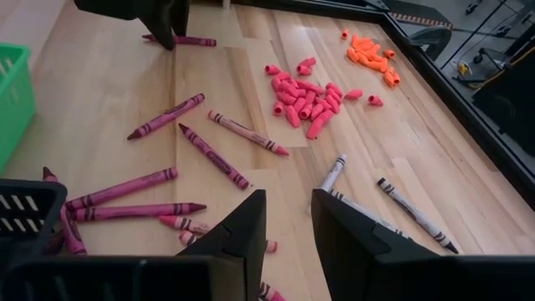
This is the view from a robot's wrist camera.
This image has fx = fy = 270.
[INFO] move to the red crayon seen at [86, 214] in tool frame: 5.5 inches to the left, 2.1 inches down, 2.6 inches forward.
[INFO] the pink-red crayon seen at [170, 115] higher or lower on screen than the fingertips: Higher.
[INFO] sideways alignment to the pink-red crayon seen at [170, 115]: 4.2 inches to the left.
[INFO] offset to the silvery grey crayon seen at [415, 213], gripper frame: 5.2 inches to the right, 3.6 inches down, 5.0 inches forward.
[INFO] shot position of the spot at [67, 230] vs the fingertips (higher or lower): Lower.
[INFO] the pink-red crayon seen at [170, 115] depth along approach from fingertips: 6.5 inches.
